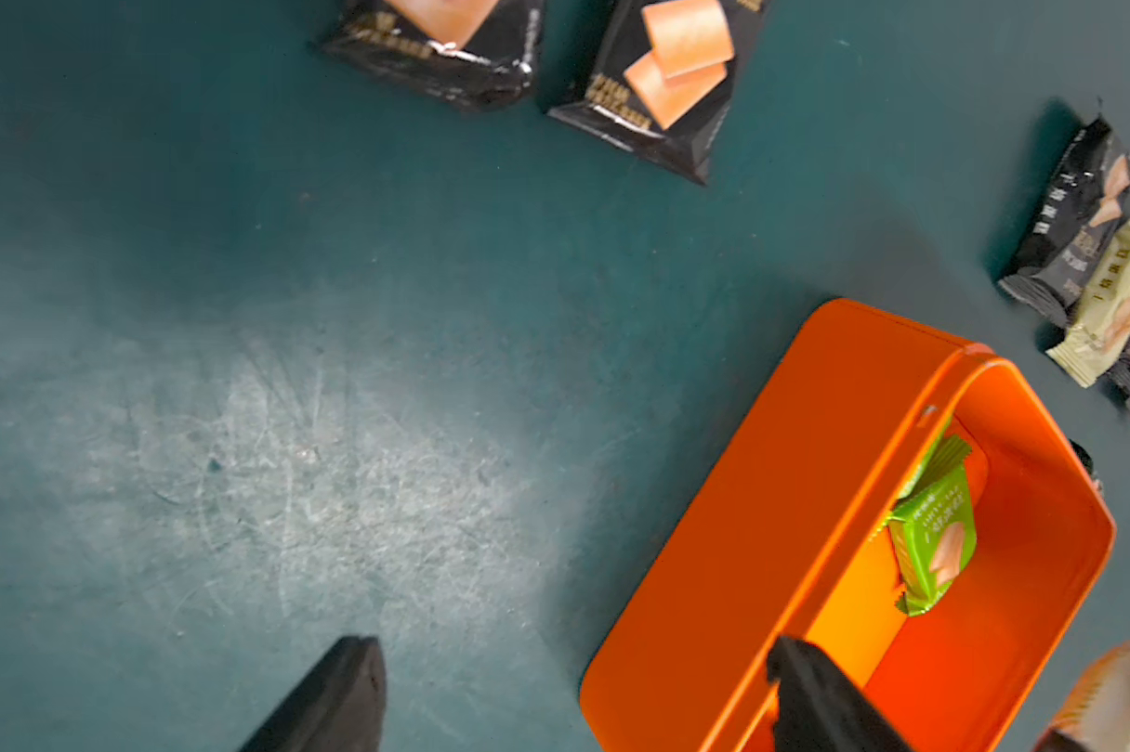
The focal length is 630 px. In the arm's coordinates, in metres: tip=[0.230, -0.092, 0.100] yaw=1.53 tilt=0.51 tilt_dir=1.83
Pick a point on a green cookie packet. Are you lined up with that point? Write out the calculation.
Green cookie packet: at (931, 522)
Where the gripper would land: (423, 429)
Offset right in the image ≈ 0.213 m
Offset up in the image ≈ -0.086 m
Image right, in the arm's axes = (cos(yaw), sin(yaw)) = (cos(1.53), sin(1.53)) = (0.041, 0.999)
Image up, in the arm's axes = (-sin(yaw), cos(yaw)) = (-0.999, 0.041)
Move = offset right × image right + offset up × image up = 0.213 × (0.041, 0.999) + (-0.086) × (-0.999, 0.041) = (0.095, 0.209) m
Target = tip + move = (0.230, -0.092) + (0.095, 0.209) = (0.325, 0.117) m
Length of the move = √(0.095² + 0.209²) = 0.230 m
Lined up (within 0.02 m)? 0.230 ≥ 0.02, so no
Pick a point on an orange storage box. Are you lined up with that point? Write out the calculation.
Orange storage box: at (776, 561)
Where the gripper would land: (423, 429)
Offset right in the image ≈ 0.094 m
Offset up in the image ≈ -0.047 m
Image right, in the arm's axes = (cos(yaw), sin(yaw)) = (cos(1.53), sin(1.53)) = (0.041, 0.999)
Image up, in the arm's axes = (-sin(yaw), cos(yaw)) = (-0.999, 0.041)
Move = offset right × image right + offset up × image up = 0.094 × (0.041, 0.999) + (-0.047) × (-0.999, 0.041) = (0.051, 0.092) m
Target = tip + move = (0.230, -0.092) + (0.051, 0.092) = (0.281, 0.000) m
Length of the move = √(0.051² + 0.092²) = 0.105 m
Lined up (within 0.02 m)? 0.105 ≥ 0.02, so no
